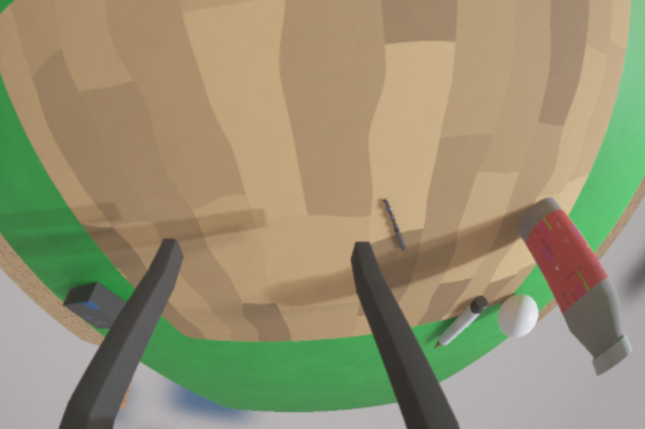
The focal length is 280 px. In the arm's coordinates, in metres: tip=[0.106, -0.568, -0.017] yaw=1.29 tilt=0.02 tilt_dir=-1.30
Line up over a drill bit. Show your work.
Drill bit: pixel (395, 225)
Spot straight below the gripper: (269, 202)
Gap right in the image ≈ 0.078 m
Gap up in the image ≈ -0.016 m
Image right, in the arm's axes = (cos(yaw), sin(yaw)) = (cos(1.29), sin(1.29)) = (0.277, 0.961)
Image up, in the arm's axes = (-sin(yaw), cos(yaw)) = (-0.961, 0.277)
Move = gap right × image right + gap up × image up = 0.078 × (0.277, 0.961) + (-0.016) × (-0.961, 0.277) = (0.037, 0.071) m
Target = tip + move = (0.106, -0.568) + (0.037, 0.071) = (0.143, -0.497) m
Length of the move = √(0.037² + 0.071²) = 0.080 m
Lined up already (within 0.02 m)? 0.080 ≥ 0.02, so no
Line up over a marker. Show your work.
Marker: pixel (463, 320)
Spot straight below the gripper: (269, 202)
Gap right in the image ≈ 0.219 m
Gap up in the image ≈ -0.178 m
Image right, in the arm's axes = (cos(yaw), sin(yaw)) = (cos(1.29), sin(1.29)) = (0.277, 0.961)
Image up, in the arm's axes = (-sin(yaw), cos(yaw)) = (-0.961, 0.277)
Move = gap right × image right + gap up × image up = 0.219 × (0.277, 0.961) + (-0.178) × (-0.961, 0.277) = (0.232, 0.161) m
Target = tip + move = (0.106, -0.568) + (0.232, 0.161) = (0.338, -0.407) m
Length of the move = √(0.232² + 0.161²) = 0.282 m
Lined up already (within 0.02 m)? 0.282 ≥ 0.02, so no
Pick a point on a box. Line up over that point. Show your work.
Box: pixel (94, 305)
Spot straight below the gripper: (269, 202)
Gap right in the image ≈ -0.185 m
Gap up in the image ≈ -0.131 m
Image right, in the arm's axes = (cos(yaw), sin(yaw)) = (cos(1.29), sin(1.29)) = (0.277, 0.961)
Image up, in the arm's axes = (-sin(yaw), cos(yaw)) = (-0.961, 0.277)
Move = gap right × image right + gap up × image up = -0.185 × (0.277, 0.961) + (-0.131) × (-0.961, 0.277) = (0.075, -0.214) m
Target = tip + move = (0.106, -0.568) + (0.075, -0.214) = (0.181, -0.782) m
Length of the move = √(0.075² + (-0.214)²) = 0.227 m
Lined up already (within 0.02 m)? 0.227 ≥ 0.02, so no
